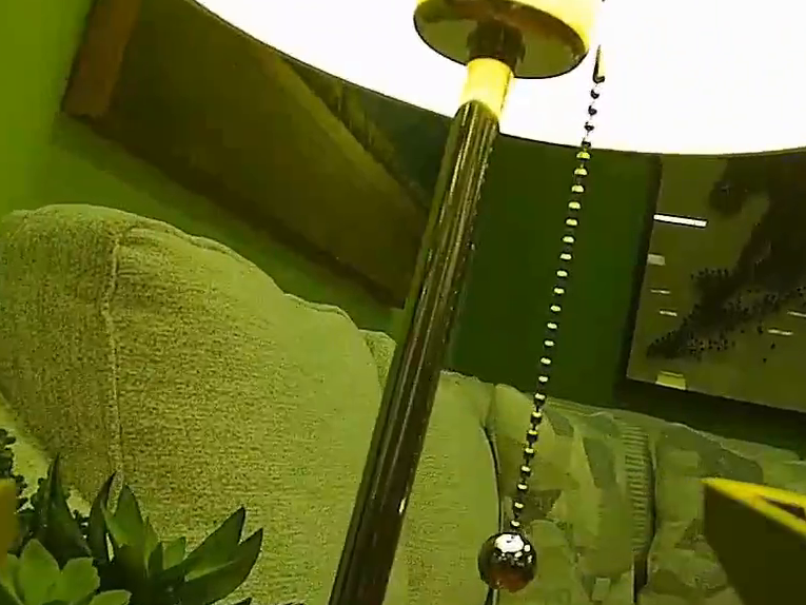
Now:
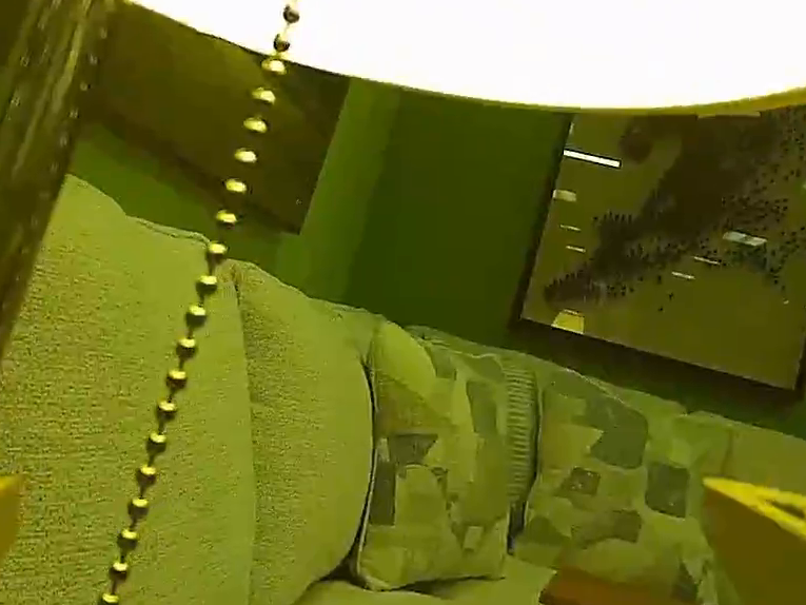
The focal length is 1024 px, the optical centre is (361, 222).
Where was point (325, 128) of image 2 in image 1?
[424, 204]
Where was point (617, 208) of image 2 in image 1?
[712, 264]
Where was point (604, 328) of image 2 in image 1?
[709, 383]
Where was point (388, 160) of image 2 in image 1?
[484, 233]
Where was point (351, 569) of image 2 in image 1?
out of view
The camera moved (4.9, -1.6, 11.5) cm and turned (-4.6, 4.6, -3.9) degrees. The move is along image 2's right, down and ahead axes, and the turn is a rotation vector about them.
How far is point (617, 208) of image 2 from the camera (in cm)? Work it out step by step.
Same point in image 1: (712, 264)
Lens distortion: small
Without the rotation = (712, 264) rotated by (4.6, -4.6, 3.9) degrees = (621, 202)
Disparity in y = 202 − 208 = -6 px, too small to triangulate
Depth ≈ 278.5 cm
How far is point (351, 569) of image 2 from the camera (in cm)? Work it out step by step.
Same point in image 1: out of view, so can't triangulate
Depth ≈ 168.6 cm
